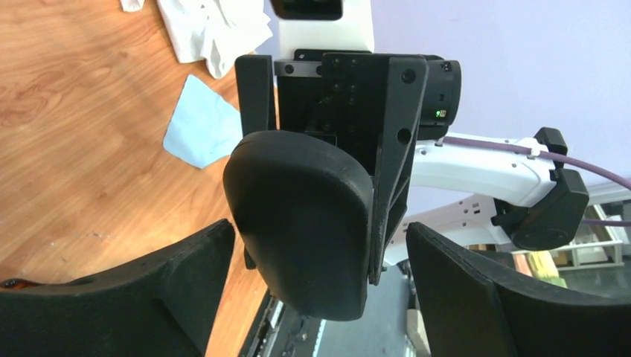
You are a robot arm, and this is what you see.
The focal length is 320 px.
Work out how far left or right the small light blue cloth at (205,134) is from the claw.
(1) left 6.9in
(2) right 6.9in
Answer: (1)
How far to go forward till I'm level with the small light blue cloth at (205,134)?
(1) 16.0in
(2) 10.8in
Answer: (2)
